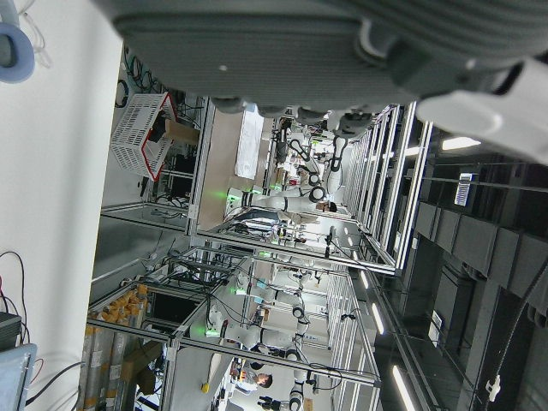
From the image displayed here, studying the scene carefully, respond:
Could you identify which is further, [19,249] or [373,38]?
[19,249]

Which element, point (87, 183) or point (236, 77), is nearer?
point (236, 77)

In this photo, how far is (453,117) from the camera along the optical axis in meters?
0.10

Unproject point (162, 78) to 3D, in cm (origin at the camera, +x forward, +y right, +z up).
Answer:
(11.3, -3.2, 3.6)

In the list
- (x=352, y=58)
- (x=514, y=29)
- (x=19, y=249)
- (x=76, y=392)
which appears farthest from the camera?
(x=76, y=392)

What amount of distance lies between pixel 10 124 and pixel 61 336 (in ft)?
1.77

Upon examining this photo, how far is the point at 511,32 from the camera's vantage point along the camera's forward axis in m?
0.07

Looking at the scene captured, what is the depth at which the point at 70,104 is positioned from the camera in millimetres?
935

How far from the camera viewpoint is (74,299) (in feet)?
3.38

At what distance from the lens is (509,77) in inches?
3.57

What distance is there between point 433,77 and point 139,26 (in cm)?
6.8

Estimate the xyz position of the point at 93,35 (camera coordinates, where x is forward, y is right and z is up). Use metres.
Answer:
(0.955, -0.439, 0.407)

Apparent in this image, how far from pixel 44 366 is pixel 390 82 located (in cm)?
115.9

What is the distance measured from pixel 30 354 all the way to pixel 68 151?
0.46 metres

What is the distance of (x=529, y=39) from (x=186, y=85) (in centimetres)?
8.4

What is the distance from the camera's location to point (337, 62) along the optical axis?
0.10 meters

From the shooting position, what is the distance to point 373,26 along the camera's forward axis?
0.271 ft

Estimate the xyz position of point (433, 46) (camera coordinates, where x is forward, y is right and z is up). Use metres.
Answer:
(0.078, 0.031, 0.031)

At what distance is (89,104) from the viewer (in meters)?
0.98

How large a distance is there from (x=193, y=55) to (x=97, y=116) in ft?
3.34

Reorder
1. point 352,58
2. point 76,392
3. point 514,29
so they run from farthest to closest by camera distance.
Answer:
point 76,392 > point 352,58 > point 514,29

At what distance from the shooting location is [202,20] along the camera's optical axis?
3.49 inches
